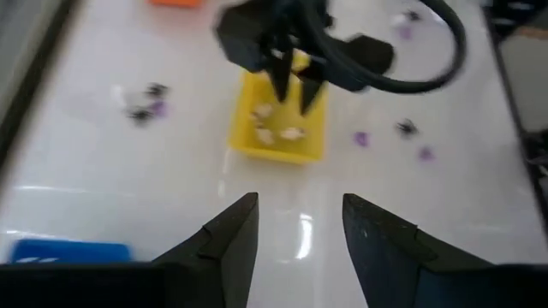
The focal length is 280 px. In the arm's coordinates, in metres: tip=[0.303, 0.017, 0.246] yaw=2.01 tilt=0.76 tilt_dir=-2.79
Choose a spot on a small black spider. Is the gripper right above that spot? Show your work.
Small black spider: pixel (408, 129)
Where the gripper would land: (269, 252)
Gap right in the image ≈ 0.208 m
Gap up in the image ≈ 0.176 m
Image right, in the arm's axes = (cos(yaw), sin(yaw)) = (cos(2.01), sin(2.01)) = (-0.425, 0.905)
Image up, in the arm's axes = (-sin(yaw), cos(yaw)) = (-0.905, -0.425)
Move = gap right × image right + gap up × image up = 0.208 × (-0.425, 0.905) + 0.176 × (-0.905, -0.425) = (-0.248, 0.113) m
New position = tip + move = (0.303, 0.017) + (-0.248, 0.113) = (0.055, 0.130) m
Length of the move = √((-0.248)² + 0.113²) = 0.273 m
Lined up (within 0.02 m)? 0.273 ≥ 0.02, so no
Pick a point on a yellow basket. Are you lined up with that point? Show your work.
Yellow basket: pixel (255, 86)
Where the gripper would land: (269, 252)
Gap right in the image ≈ -0.024 m
Gap up in the image ≈ 0.234 m
Image right, in the arm's axes = (cos(yaw), sin(yaw)) = (cos(2.01), sin(2.01)) = (-0.425, 0.905)
Image up, in the arm's axes = (-sin(yaw), cos(yaw)) = (-0.905, -0.425)
Move = gap right × image right + gap up × image up = -0.024 × (-0.425, 0.905) + 0.234 × (-0.905, -0.425) = (-0.202, -0.121) m
New position = tip + move = (0.303, 0.017) + (-0.202, -0.121) = (0.101, -0.104) m
Length of the move = √((-0.202)² + (-0.121)²) = 0.235 m
Lined up (within 0.02 m)? 0.235 ≥ 0.02, so no
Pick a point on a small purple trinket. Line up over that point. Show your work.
Small purple trinket: pixel (360, 136)
Where the gripper would land: (269, 252)
Gap right in the image ≈ 0.132 m
Gap up in the image ≈ 0.162 m
Image right, in the arm's axes = (cos(yaw), sin(yaw)) = (cos(2.01), sin(2.01)) = (-0.425, 0.905)
Image up, in the arm's axes = (-sin(yaw), cos(yaw)) = (-0.905, -0.425)
Move = gap right × image right + gap up × image up = 0.132 × (-0.425, 0.905) + 0.162 × (-0.905, -0.425) = (-0.203, 0.051) m
New position = tip + move = (0.303, 0.017) + (-0.203, 0.051) = (0.100, 0.068) m
Length of the move = √((-0.203)² + 0.051²) = 0.209 m
Lined up before the move (within 0.02 m)? 0.209 ≥ 0.02, so no
